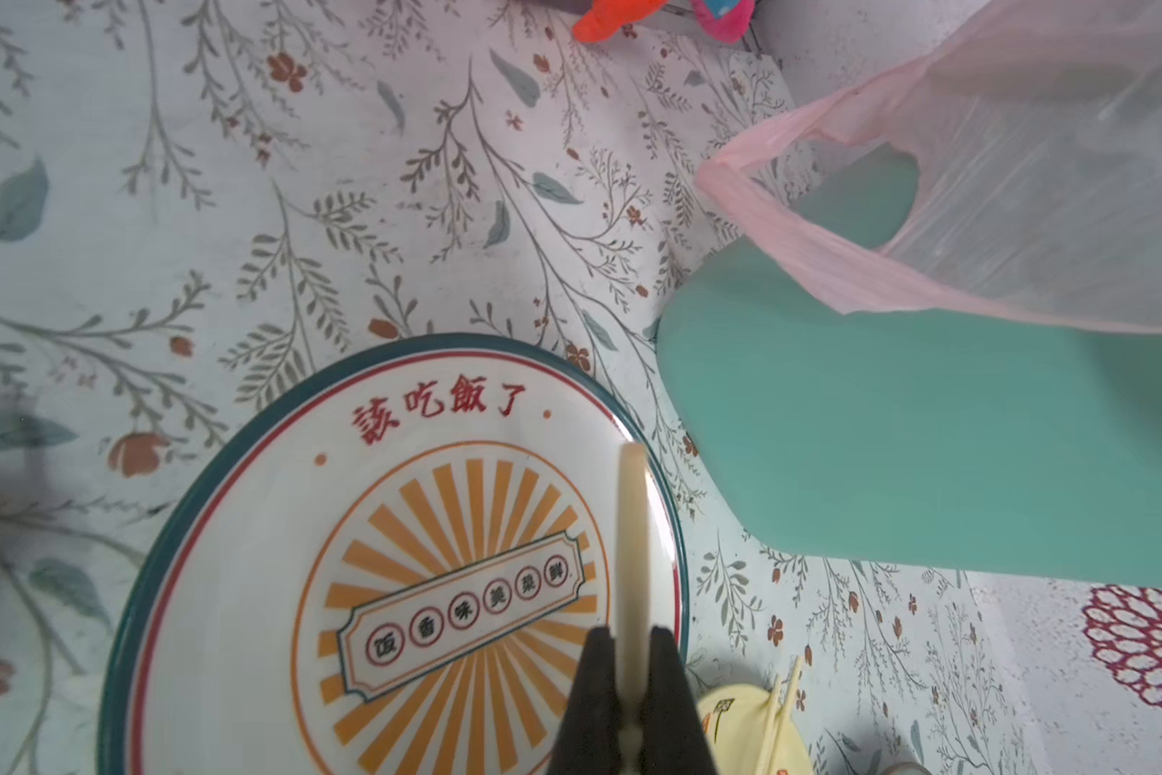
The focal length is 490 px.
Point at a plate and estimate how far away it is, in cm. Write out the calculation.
Pixel: (372, 588)
Opposite edges: (149, 558), (593, 625)
Span in pixels = sqrt((593 - 149)^2 + (625 - 558)^2) = 449 px
Physical span ≈ 15.6 cm
Distance from the camera = focal length * physical span / span in pixels = 490 * 15.6 / 449 = 17.0 cm
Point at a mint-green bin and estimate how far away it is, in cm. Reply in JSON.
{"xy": [933, 438], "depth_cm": 19.3}
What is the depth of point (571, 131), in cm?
29.2
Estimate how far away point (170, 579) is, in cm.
12.6
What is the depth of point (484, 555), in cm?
19.8
